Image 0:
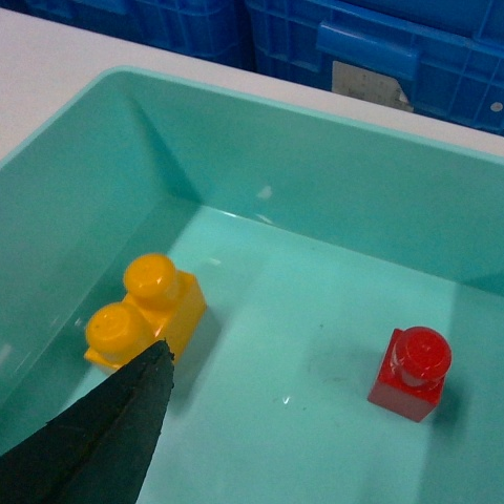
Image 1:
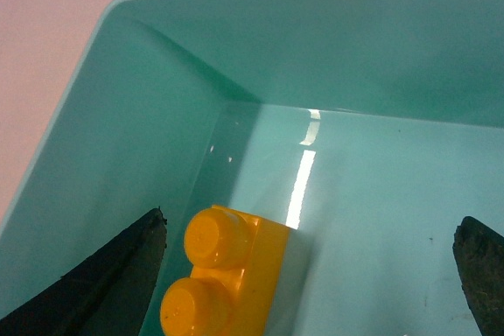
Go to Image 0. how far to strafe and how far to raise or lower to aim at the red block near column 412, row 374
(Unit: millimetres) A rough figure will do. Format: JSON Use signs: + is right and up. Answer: {"right_mm": 39, "up_mm": -69}
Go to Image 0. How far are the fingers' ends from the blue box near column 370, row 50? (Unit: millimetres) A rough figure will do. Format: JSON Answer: {"value_mm": 379}
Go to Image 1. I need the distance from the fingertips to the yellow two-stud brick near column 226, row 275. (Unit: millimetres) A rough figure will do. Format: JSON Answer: {"value_mm": 78}
